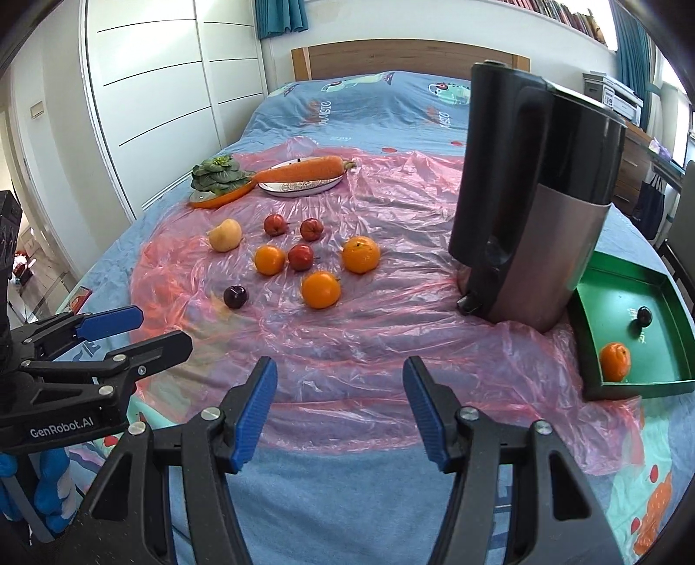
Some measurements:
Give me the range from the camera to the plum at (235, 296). 0.291 m
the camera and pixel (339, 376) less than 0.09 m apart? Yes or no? No
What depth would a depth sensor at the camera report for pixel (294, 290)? 0.302 m
